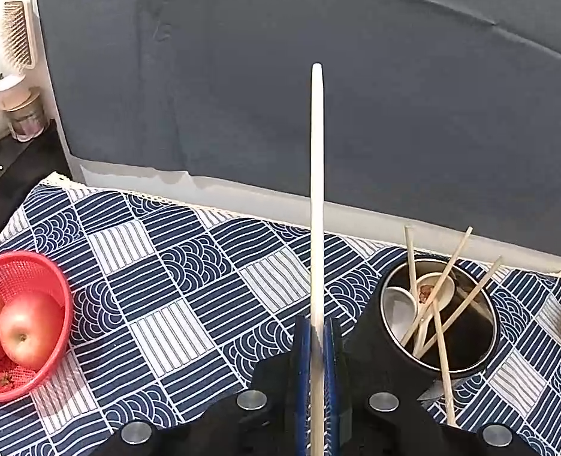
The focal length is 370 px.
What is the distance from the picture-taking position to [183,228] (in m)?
0.483

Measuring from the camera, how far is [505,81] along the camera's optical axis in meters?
0.336

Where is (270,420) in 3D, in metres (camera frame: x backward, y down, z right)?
(-0.077, 0.044, -0.003)

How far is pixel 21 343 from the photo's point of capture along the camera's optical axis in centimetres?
28.3

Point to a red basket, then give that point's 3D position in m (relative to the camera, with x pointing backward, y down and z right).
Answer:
(9, 326), at (-0.281, 0.093, -0.269)

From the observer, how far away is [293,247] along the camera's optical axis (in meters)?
0.480

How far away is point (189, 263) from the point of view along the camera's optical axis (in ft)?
1.466

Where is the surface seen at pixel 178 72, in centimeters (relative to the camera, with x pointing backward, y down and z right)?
(-42.4, -19.4, -13.0)

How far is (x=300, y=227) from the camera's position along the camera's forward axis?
0.513 m

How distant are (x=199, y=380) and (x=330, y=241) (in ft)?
0.819

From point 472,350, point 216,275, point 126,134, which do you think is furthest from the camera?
point 126,134

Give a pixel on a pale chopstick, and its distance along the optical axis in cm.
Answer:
[316,207], 13.9 cm

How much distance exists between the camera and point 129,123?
0.499 metres

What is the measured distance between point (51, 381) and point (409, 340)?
14.46 inches

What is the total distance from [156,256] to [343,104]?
0.294 meters

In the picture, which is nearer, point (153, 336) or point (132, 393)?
point (132, 393)

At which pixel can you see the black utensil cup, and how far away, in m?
[467,341], 0.263 m

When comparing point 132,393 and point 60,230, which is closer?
point 132,393

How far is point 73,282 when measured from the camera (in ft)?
1.328

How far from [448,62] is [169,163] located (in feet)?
1.338
